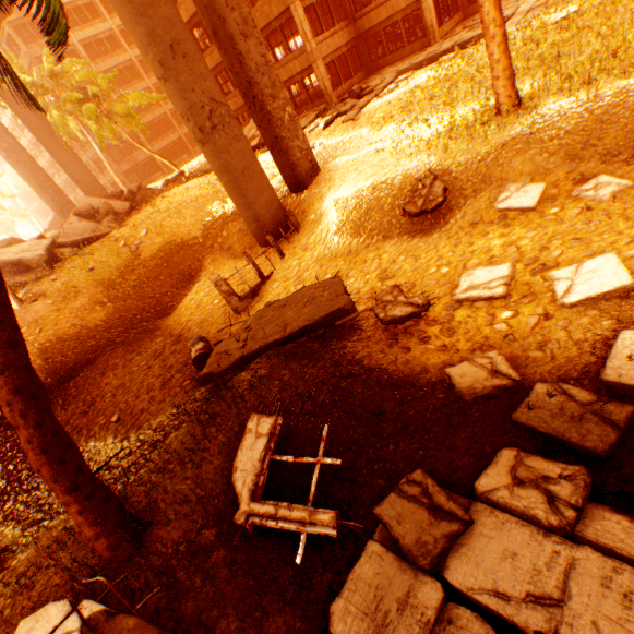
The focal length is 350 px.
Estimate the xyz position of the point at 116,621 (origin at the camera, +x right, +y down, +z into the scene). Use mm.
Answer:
(-2032, 3080, 3373)

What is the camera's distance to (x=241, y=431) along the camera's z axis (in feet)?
17.9

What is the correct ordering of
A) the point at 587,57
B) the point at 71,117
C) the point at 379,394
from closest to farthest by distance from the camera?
the point at 379,394
the point at 587,57
the point at 71,117

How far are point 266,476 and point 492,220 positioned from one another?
756cm

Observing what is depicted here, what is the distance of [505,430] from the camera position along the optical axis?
162 inches

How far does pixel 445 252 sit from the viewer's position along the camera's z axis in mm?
8387

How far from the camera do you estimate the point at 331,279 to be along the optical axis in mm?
8721

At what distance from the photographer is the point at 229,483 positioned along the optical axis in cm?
481

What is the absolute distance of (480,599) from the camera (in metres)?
2.79

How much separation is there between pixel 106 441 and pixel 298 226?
9949 mm

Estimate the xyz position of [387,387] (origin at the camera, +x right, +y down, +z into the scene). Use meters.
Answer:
(1.18, 1.19, 5.82)

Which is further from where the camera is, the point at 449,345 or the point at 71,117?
the point at 71,117

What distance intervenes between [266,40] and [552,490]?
28.6 metres

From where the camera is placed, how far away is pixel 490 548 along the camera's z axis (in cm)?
303

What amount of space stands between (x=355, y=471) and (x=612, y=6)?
56.9ft

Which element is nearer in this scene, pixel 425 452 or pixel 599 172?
pixel 425 452

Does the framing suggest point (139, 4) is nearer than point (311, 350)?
No

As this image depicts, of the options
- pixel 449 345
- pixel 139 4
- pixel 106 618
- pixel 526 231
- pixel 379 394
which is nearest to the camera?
pixel 106 618

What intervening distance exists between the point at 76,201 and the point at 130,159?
24.7m

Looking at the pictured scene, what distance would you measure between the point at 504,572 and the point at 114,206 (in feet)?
84.8

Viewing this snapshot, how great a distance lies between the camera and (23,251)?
16317 millimetres

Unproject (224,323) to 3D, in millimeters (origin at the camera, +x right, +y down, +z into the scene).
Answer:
(-3090, 235, 11522)

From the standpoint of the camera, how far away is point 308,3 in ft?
70.8
